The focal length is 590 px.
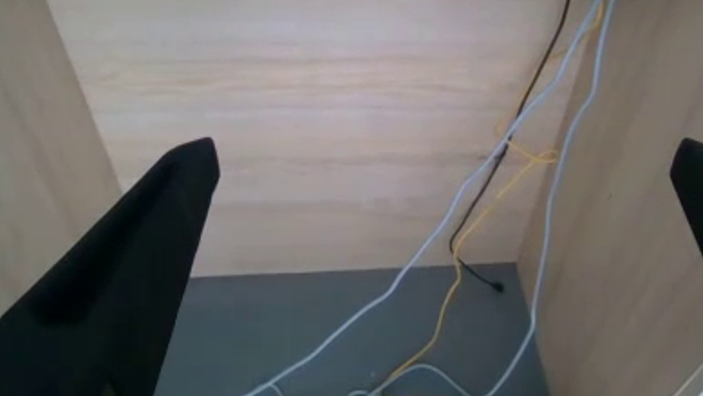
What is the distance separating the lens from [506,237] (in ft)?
3.940

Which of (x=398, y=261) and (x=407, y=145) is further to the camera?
(x=398, y=261)

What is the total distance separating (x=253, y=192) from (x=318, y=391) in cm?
37.7

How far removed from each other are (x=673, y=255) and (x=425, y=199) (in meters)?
0.506

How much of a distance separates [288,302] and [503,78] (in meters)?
0.610

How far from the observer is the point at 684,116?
659 millimetres

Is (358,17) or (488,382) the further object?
(488,382)

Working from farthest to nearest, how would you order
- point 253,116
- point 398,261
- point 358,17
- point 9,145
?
point 398,261 > point 253,116 > point 358,17 > point 9,145

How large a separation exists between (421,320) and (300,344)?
236 mm

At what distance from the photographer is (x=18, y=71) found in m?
0.750

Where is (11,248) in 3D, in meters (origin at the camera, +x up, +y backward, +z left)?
(-0.057, -0.724, 0.379)

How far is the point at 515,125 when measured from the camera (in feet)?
3.229

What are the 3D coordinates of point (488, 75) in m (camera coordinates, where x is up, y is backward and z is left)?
(0.189, -0.922, -0.216)

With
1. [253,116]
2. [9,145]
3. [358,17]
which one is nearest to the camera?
[9,145]

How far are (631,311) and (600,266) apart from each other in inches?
4.08

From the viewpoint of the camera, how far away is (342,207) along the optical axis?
113.0cm

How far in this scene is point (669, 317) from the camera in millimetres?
692

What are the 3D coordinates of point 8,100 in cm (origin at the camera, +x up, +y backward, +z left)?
(11.1, -72.6, 38.6)

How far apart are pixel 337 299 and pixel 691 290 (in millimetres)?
710

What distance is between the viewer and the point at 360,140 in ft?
3.326

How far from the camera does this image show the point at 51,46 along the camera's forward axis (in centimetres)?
83.1

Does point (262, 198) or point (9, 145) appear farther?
point (262, 198)

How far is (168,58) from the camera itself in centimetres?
88.7
